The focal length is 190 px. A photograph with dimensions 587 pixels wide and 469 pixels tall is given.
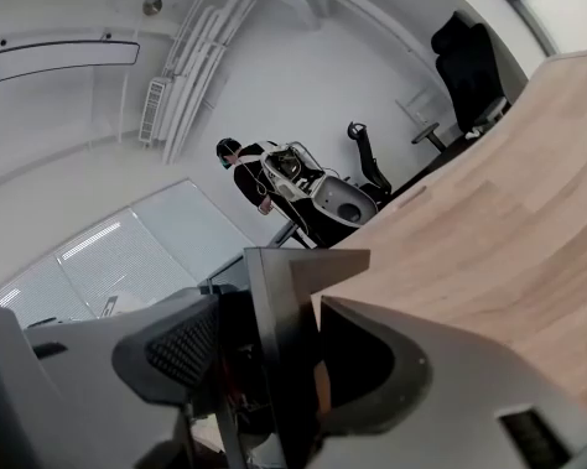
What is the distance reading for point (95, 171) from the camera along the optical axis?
5.290ft

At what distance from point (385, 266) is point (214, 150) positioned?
2.829 m

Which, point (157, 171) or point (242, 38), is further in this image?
point (157, 171)

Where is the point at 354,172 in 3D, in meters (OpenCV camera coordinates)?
(0.731, -0.704, 2.099)

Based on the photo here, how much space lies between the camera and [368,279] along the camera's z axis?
466 mm

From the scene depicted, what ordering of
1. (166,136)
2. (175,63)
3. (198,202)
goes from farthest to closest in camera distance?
(198,202) → (166,136) → (175,63)

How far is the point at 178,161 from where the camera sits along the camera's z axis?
2.638m

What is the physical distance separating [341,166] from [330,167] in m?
0.133

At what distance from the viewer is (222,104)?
2100mm

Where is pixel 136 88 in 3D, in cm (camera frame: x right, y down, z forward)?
(-200.7, -187.0, 146.6)

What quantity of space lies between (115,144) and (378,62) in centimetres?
369.8

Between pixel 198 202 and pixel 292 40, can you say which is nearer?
pixel 292 40

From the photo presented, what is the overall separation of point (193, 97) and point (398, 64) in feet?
7.888

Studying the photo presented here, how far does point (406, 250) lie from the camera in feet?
1.383

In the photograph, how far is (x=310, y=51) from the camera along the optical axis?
1497 mm

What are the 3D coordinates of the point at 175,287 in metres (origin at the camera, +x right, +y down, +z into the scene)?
(-1.355, 0.667, 1.928)

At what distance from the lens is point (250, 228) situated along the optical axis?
298.5cm

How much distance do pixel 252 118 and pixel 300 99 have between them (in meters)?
0.686

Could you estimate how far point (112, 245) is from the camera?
1584mm

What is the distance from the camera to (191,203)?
8.365ft

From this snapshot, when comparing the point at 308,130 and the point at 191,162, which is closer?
the point at 308,130

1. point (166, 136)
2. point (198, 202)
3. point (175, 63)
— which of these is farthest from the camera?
point (198, 202)

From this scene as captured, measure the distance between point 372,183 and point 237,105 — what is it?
1.994 m
